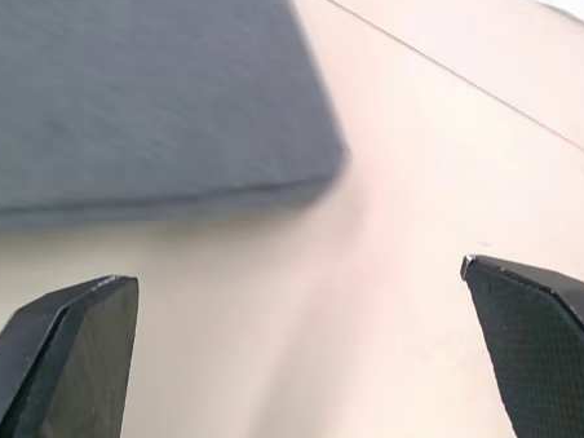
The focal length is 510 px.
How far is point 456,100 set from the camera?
290mm

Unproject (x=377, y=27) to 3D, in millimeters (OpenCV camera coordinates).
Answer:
(49, -110, 300)

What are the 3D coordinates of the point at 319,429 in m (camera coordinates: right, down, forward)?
(0.009, 0.071, 0.169)

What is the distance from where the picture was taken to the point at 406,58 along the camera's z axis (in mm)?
293

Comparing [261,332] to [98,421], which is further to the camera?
[261,332]

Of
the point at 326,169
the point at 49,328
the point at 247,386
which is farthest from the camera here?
the point at 326,169

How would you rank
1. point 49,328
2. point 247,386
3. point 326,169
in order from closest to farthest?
point 49,328 → point 247,386 → point 326,169

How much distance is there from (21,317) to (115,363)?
0.02 meters

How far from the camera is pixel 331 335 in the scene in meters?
0.19

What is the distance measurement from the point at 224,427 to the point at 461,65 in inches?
9.80

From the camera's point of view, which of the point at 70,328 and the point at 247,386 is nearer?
the point at 70,328

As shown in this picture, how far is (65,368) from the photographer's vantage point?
0.06 metres

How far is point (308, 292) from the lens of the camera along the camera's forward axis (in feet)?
0.63

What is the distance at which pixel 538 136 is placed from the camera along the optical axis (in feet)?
0.98

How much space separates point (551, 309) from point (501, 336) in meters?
0.02

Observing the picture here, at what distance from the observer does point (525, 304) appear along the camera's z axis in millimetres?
83

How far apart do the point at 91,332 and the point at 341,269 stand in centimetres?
14.0

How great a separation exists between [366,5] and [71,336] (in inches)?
11.39

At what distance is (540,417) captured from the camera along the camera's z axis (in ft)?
0.26

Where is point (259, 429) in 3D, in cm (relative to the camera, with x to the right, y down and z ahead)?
(-1.1, 6.9, 16.2)

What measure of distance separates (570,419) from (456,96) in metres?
0.25

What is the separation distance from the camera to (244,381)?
16.8 cm
